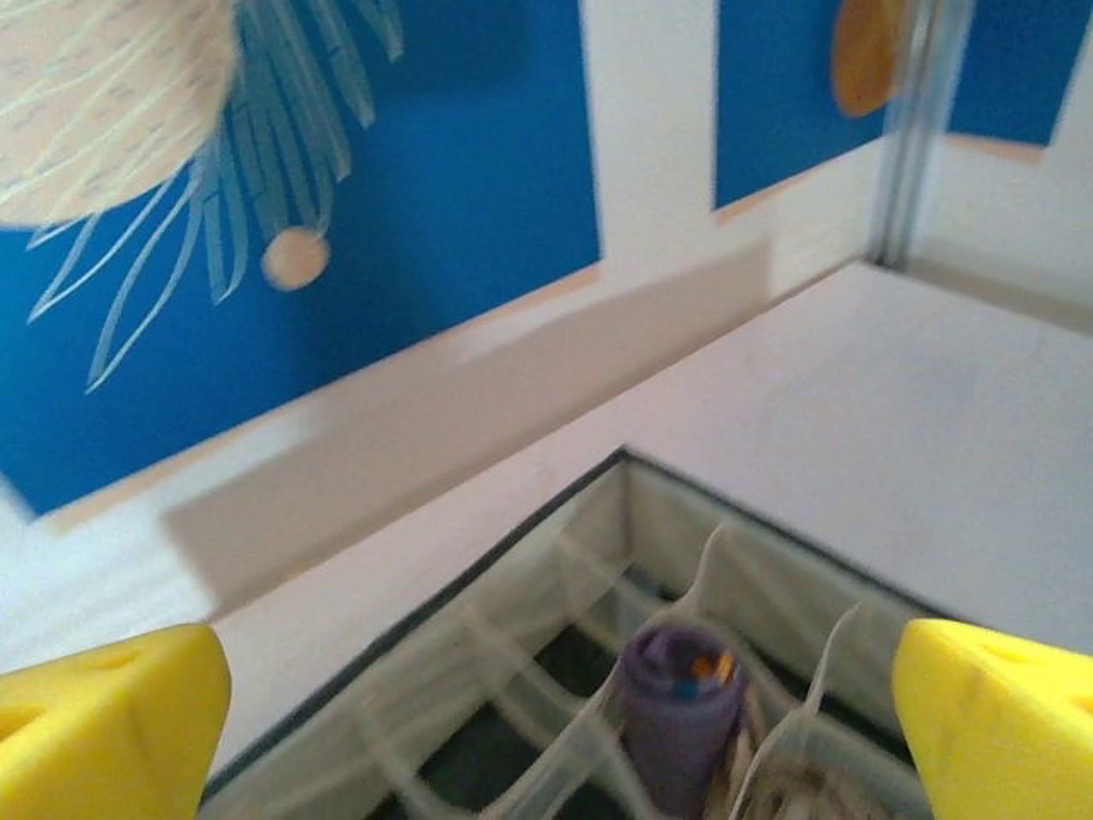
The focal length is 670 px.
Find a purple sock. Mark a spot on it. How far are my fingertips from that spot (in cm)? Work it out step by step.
Where the fingertips would meet: pixel (558, 659), depth ≈ 9.4 cm
Purple sock: pixel (680, 704), depth ≈ 27.3 cm
Forward = object depth − fingertip depth = 27.3 − 9.4 = 17.9 cm
Right of the fingertips ≈ 5.3 cm
Down from the fingertips ≈ 8.6 cm
Distance = √(forward² + right² + down²) = √(17.9² + 5.3² + 8.6²) = 20.6 cm
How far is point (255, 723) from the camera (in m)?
0.397
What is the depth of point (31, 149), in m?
0.307
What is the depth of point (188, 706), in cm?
8.6
